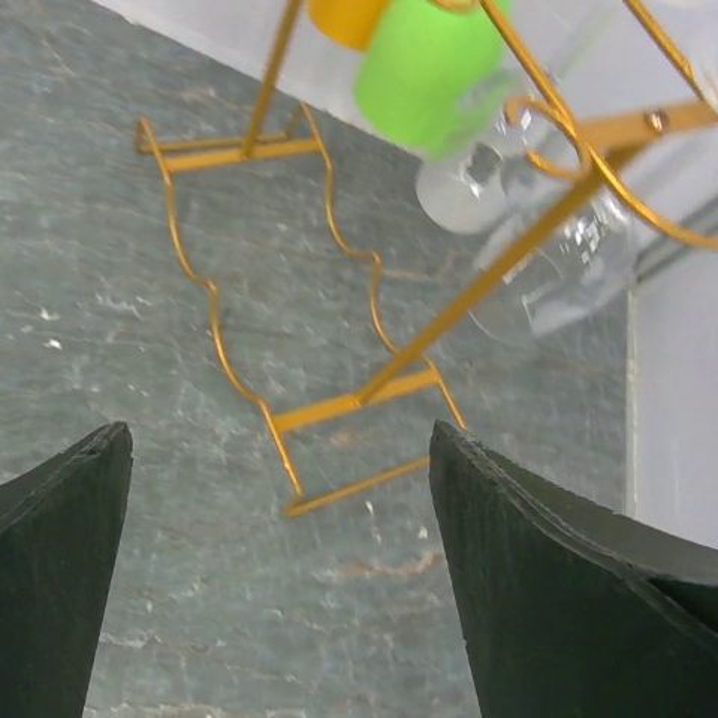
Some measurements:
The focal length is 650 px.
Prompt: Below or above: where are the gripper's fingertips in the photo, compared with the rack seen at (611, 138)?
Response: below

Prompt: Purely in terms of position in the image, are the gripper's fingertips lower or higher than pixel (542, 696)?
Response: higher

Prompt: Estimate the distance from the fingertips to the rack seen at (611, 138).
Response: approximately 16.7 cm

